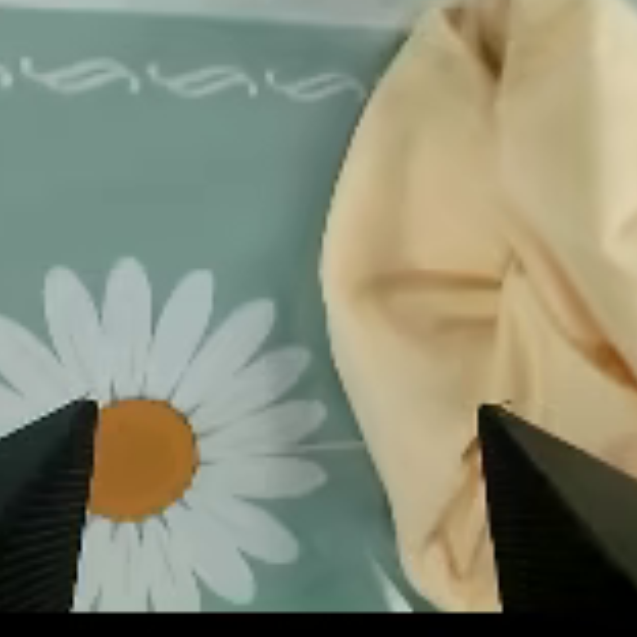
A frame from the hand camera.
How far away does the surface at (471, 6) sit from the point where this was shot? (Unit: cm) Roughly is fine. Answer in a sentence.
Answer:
The estimated depth of the surface at (471, 6) from the camera is 30 cm.
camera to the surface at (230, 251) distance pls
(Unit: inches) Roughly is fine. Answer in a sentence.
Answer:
In camera coordinates, the surface at (230, 251) has a depth of 11 in.
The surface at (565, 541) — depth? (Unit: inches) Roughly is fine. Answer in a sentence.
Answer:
From the lens, the surface at (565, 541) is about 4 in away.
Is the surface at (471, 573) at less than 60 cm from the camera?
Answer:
Yep
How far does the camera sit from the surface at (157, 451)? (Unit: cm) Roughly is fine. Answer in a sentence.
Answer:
The camera is separated from the surface at (157, 451) by 28 cm.
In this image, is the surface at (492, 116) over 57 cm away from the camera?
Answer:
Nope
